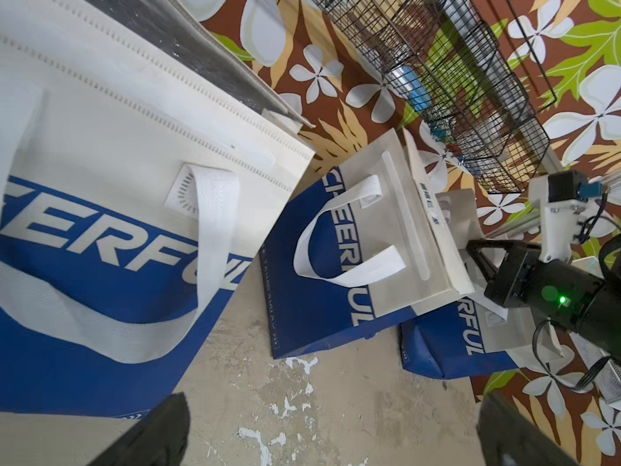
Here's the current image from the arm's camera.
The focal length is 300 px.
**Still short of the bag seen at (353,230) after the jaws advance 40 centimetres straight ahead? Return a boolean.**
false

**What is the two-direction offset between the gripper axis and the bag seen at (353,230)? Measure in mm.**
Shift 20 millimetres right and 63 millimetres down.

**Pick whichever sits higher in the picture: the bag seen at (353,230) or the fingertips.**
In the picture, the bag seen at (353,230) appears higher than the fingertips.

